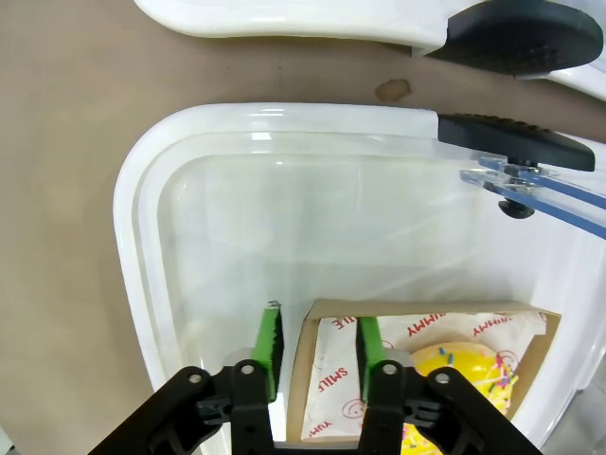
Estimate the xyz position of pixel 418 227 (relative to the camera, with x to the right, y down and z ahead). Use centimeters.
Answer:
(5.2, -0.4, 15.8)

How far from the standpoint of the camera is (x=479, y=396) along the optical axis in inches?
3.21

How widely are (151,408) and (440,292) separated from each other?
0.15m

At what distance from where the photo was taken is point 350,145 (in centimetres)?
12.6

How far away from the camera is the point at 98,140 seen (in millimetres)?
138

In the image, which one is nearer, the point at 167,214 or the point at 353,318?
the point at 167,214

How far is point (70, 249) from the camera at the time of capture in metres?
0.15

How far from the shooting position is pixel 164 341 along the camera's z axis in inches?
5.89

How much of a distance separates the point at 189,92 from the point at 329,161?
68mm

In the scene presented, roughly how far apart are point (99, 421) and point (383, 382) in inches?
8.97

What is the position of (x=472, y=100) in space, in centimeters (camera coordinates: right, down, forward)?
(7.8, -6.4, 14.2)

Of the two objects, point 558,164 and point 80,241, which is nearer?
point 558,164

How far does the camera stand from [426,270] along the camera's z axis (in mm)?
166

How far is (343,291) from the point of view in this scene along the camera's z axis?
16.6 centimetres

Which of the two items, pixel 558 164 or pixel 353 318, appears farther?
pixel 353 318

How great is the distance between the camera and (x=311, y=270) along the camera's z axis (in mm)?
162
